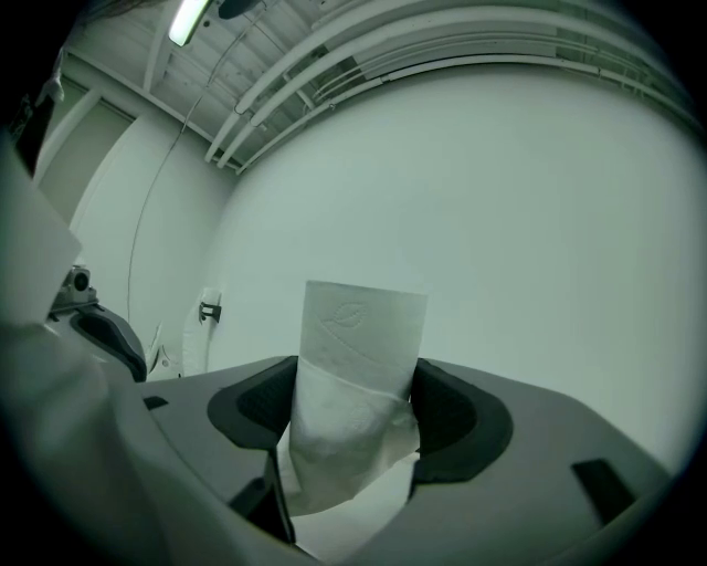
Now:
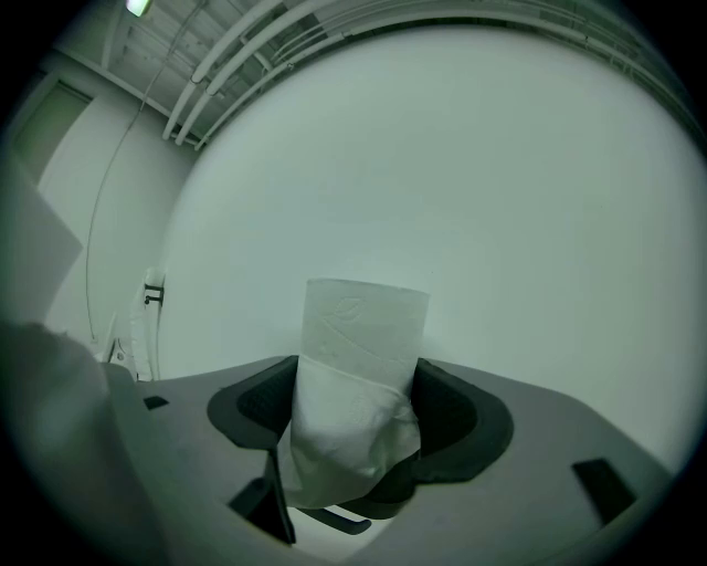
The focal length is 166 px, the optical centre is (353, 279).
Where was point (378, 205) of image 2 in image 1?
[442, 286]
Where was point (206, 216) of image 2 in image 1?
[278, 255]
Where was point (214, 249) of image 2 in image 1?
[299, 290]
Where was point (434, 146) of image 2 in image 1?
[477, 245]
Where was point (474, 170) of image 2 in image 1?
[500, 267]
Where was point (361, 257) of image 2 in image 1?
[432, 318]
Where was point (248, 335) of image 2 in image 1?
hidden
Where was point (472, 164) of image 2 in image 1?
[499, 261]
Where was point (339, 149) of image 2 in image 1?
[411, 234]
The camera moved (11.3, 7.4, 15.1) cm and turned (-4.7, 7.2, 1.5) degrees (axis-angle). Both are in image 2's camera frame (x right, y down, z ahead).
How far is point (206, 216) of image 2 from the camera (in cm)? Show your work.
Match in image 1: (278, 255)
Lens distortion: too large to triangulate
Depth ≈ 43.7 cm
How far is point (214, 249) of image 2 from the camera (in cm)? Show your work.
Match in image 1: (299, 290)
Lens distortion: too large to triangulate
Depth ≈ 34.7 cm
